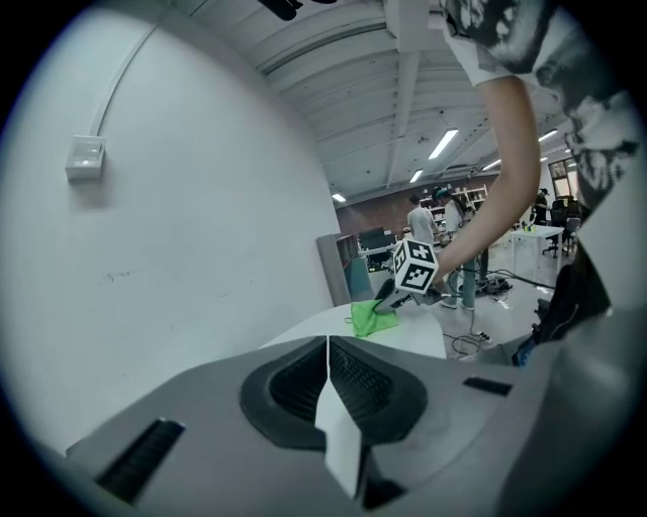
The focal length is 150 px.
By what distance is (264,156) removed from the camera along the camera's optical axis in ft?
2.33

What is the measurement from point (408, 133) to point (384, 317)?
3492 mm

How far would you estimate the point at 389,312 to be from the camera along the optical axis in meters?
0.37

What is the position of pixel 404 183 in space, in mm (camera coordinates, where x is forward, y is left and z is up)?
(4283, -2574, 2442)

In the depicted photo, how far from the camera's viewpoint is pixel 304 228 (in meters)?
1.01

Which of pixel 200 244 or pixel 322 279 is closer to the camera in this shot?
pixel 200 244

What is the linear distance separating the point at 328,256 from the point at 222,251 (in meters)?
0.78

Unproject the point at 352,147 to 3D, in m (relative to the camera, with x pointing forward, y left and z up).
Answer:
(2.431, -0.507, 2.059)

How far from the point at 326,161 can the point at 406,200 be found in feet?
10.05

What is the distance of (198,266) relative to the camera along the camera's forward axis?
0.35 metres

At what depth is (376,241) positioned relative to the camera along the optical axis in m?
3.53

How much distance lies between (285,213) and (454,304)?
8.132 ft

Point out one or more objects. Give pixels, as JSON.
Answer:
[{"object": "ceiling", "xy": [334, 61]}]

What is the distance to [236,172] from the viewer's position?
519 mm

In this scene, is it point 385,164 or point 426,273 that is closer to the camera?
point 426,273

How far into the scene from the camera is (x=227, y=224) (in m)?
0.47

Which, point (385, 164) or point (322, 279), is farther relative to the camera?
point (385, 164)

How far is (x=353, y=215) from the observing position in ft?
15.34
